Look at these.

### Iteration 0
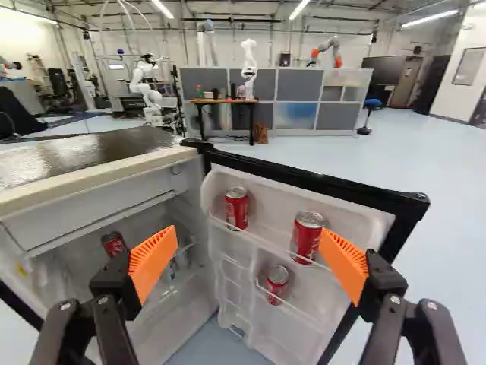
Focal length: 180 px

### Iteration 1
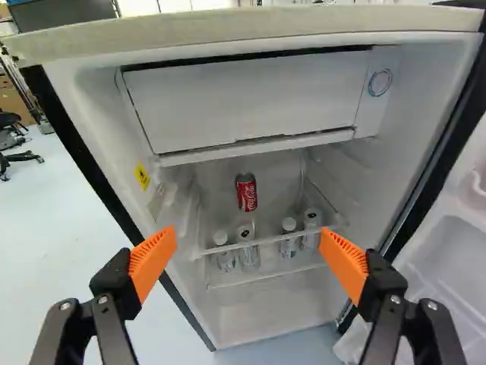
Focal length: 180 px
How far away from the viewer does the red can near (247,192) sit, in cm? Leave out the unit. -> 51.8

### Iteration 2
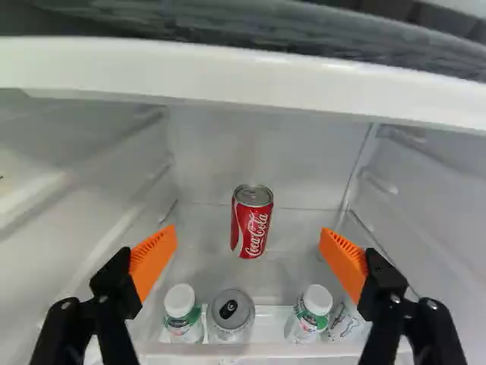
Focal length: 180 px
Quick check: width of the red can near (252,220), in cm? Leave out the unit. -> 5.8
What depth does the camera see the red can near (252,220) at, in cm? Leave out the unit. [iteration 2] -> 25.7
